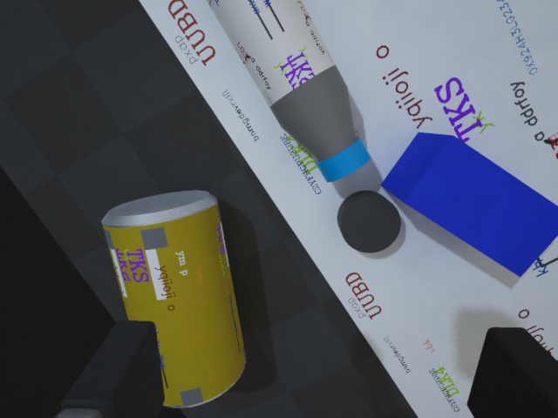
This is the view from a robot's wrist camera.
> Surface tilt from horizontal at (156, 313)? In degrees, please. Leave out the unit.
4
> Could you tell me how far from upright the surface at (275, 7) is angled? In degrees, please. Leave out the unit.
73
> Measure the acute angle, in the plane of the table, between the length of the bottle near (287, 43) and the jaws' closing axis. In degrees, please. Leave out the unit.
58
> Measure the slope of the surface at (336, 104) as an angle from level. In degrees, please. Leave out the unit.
35
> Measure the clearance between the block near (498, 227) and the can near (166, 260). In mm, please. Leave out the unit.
104
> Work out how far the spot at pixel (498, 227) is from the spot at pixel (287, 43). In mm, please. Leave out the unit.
146
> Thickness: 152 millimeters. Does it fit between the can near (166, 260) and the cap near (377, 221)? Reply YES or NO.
NO.
